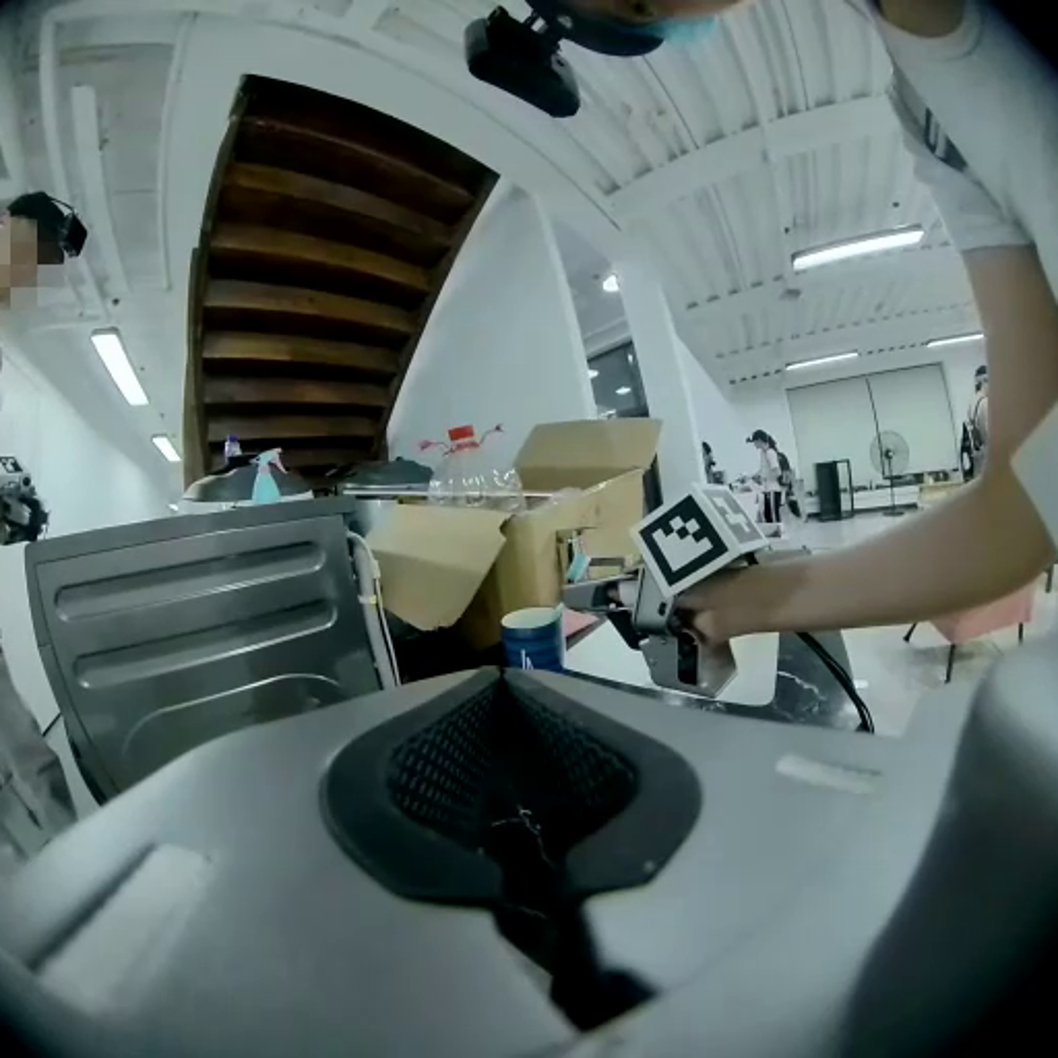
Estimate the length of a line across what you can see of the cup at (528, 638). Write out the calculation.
Physical span ≈ 7.0 cm
Edges: (503, 638), (563, 638)
Span in pixels = 563 − 503 = 60 px
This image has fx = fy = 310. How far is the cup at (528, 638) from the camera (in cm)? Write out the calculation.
Distance from the camera = focal length × physical span / span in pixels = 310 × 7.0 / 60 = 36.2 cm
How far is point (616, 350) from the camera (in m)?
5.061
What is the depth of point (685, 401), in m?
1.569
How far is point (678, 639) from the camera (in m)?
0.223
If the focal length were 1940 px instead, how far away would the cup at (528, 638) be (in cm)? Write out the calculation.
Distance from the camera = focal length × physical span / span in pixels = 1940 × 7.0 / 60 = 226.3 cm
